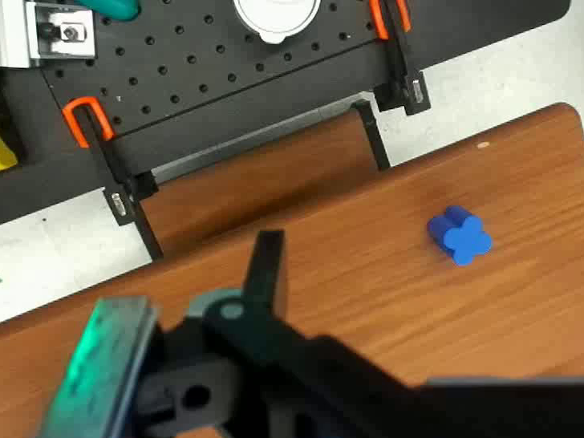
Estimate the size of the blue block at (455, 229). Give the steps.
Actual size ≈ 4.8 cm
Opposite edges: (444, 212), (475, 257)
Size in the image = √((475 - 444)² + (257 - 212)²) = 55 px
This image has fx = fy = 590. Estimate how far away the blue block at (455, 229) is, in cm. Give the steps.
Depth = focal length × actual size / size in the image = 590 × 4.8 / 55 = 51.5 cm
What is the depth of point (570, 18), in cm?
133.6
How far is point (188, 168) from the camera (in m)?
1.29
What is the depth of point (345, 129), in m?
1.25
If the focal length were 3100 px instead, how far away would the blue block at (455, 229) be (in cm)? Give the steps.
Depth = focal length × actual size / size in the image = 3100 × 4.8 / 55 = 270.5 cm
